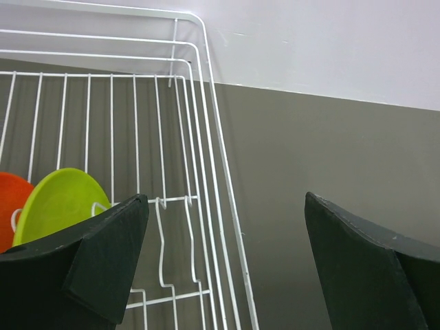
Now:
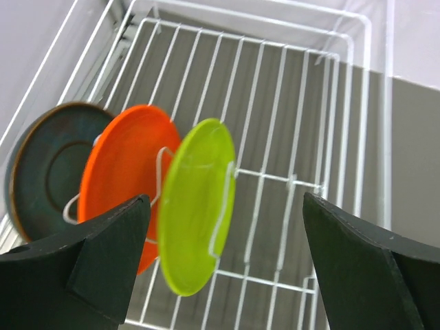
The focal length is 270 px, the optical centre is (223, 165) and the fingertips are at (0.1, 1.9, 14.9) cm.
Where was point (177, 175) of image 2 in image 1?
[24, 233]
